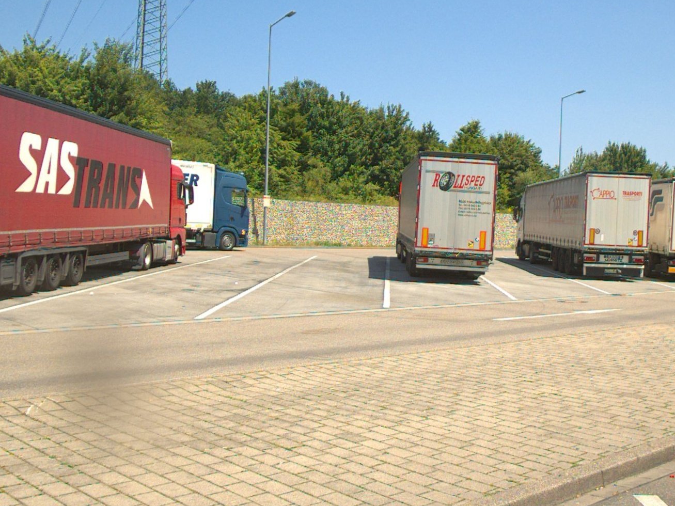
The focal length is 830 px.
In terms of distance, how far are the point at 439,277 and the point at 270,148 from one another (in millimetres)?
25450

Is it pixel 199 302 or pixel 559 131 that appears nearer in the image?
pixel 199 302

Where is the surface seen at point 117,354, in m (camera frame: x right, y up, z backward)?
(-2.74, -1.22, -10.70)

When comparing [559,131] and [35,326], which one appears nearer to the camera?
[35,326]

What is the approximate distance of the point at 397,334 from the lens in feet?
42.8

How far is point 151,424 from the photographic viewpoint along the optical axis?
6.26m

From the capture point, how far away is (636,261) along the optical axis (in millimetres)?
31261

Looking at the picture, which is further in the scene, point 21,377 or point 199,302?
point 199,302

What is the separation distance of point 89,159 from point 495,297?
11.0 metres

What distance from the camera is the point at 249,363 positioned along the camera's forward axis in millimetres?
9873

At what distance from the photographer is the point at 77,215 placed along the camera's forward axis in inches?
804

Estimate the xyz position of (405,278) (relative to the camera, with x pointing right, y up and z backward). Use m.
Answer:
(2.28, -0.82, -27.94)

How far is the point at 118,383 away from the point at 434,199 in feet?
61.9

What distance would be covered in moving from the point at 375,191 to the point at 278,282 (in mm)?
34345

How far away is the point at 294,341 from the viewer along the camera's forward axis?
12.2 meters

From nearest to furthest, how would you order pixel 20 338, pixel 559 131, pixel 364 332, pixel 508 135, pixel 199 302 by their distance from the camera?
pixel 20 338 → pixel 364 332 → pixel 199 302 → pixel 559 131 → pixel 508 135

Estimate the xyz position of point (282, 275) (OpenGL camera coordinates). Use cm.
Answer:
(-175, -69, -2701)

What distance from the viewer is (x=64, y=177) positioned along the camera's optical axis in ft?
64.4

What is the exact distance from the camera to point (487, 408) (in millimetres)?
6999

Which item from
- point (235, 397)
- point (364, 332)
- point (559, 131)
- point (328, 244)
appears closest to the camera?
point (235, 397)

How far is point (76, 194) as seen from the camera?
2025 centimetres

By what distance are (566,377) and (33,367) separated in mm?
5904

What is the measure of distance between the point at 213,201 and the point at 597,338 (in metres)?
31.0
